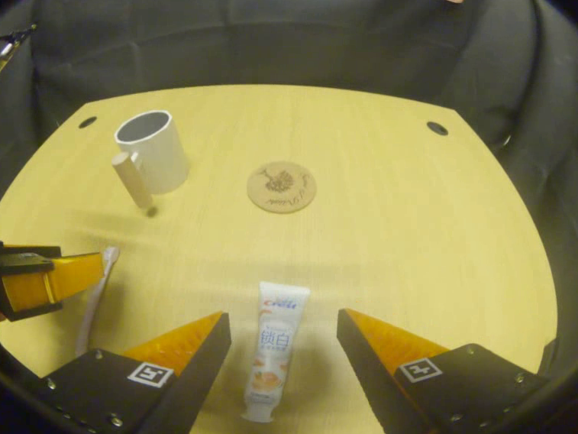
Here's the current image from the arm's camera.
Suppose the white toothpaste tube stays put and the cup is blown away from it. Would the cup drift to the right in the photo? No.
Which side of the frame, left or right, would you cut away to lose the white toothpaste tube while keeping the cup? Right.
Which of the cup or the white toothpaste tube survives longer if the picture is cropped downward from its top? The white toothpaste tube.
Printing this photo line by line beginning at the top, would the cup start printing earlier than the white toothpaste tube? Yes.
